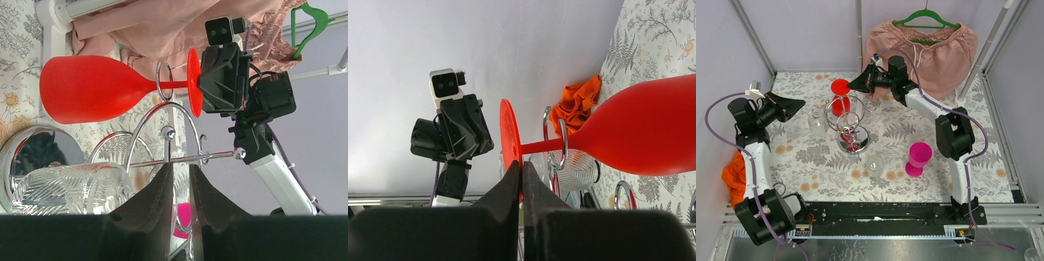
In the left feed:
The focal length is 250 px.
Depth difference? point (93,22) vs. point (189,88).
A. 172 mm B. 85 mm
A. 172 mm

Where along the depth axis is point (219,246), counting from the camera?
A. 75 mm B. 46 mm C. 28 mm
B. 46 mm

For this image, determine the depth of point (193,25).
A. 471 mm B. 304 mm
A. 471 mm

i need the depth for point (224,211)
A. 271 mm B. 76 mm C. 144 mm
B. 76 mm

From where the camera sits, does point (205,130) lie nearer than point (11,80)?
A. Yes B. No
B. No

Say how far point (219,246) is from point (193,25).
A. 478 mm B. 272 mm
A. 478 mm

